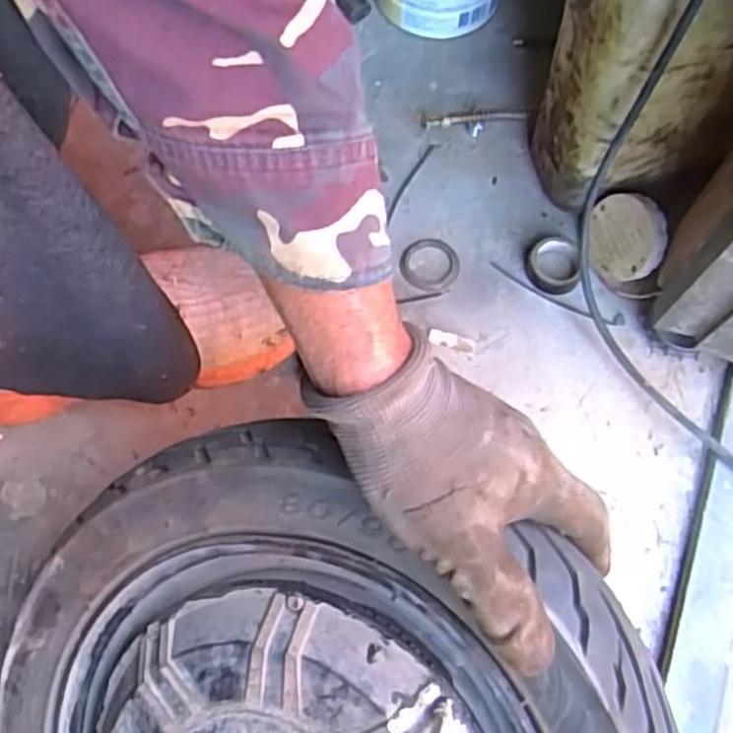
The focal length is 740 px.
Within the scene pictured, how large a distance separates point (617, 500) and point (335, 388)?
13.15 inches

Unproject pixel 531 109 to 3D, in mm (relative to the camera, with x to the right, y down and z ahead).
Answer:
(147, -229, 662)

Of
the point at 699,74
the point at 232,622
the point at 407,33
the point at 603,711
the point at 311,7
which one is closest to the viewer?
the point at 311,7

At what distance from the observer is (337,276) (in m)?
0.279

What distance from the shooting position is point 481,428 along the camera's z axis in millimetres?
311

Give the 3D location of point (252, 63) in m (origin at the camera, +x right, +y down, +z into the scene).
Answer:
(-0.038, -0.101, 0.247)

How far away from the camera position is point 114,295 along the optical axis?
38.8cm

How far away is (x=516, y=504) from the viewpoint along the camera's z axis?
30.8 centimetres

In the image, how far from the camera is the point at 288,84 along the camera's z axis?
24.8 centimetres

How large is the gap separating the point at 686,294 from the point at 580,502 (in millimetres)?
247

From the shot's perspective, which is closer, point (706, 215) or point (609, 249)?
point (706, 215)

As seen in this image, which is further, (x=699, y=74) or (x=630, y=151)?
(x=630, y=151)

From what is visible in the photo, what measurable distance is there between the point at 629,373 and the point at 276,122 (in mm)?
417

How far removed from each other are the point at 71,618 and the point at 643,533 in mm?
391

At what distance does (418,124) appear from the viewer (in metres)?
0.674

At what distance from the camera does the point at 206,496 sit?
36.2 centimetres

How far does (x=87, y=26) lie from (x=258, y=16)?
0.059 metres

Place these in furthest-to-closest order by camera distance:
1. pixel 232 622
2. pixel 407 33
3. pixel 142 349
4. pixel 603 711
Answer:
pixel 407 33
pixel 142 349
pixel 232 622
pixel 603 711

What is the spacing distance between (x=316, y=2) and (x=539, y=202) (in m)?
0.430

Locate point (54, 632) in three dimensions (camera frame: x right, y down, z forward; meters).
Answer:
(-0.166, 0.141, 0.394)

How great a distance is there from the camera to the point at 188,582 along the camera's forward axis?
39.5 centimetres

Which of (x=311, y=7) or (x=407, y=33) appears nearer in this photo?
(x=311, y=7)

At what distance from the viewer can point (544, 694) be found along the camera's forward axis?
0.312 meters
